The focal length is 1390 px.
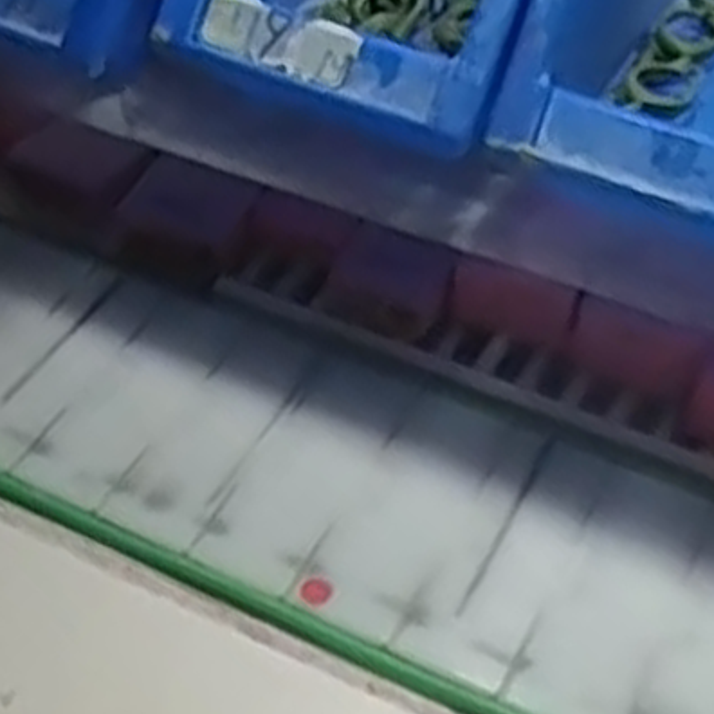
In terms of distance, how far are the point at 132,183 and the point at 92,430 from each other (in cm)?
13.7

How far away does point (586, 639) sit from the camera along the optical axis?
466 millimetres

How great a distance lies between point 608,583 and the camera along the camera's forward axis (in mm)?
481

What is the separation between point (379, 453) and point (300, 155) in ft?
0.379

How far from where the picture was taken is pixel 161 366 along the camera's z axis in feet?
1.787

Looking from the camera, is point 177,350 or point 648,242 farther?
point 177,350

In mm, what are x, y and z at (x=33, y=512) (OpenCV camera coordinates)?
(-117, 56, 501)

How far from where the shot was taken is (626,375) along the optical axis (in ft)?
1.779

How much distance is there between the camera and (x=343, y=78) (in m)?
0.458

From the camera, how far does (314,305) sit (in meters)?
0.587

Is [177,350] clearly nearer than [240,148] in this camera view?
No

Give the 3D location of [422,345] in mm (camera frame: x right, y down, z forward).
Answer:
(26, -5, 567)

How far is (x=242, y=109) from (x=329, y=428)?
12.3cm

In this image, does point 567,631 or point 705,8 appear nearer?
point 567,631

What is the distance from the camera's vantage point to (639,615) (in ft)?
1.553

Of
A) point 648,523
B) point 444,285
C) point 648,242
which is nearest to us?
point 648,242

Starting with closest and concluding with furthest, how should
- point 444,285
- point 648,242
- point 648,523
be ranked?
1. point 648,242
2. point 648,523
3. point 444,285

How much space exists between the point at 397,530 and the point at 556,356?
12.1 centimetres

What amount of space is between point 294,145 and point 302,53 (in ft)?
0.112

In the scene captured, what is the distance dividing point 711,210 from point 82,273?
279mm

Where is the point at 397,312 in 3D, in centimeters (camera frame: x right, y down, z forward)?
(1.6, -1.8, 56.0)

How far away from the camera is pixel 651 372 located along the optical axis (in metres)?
0.533

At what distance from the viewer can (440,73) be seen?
443mm
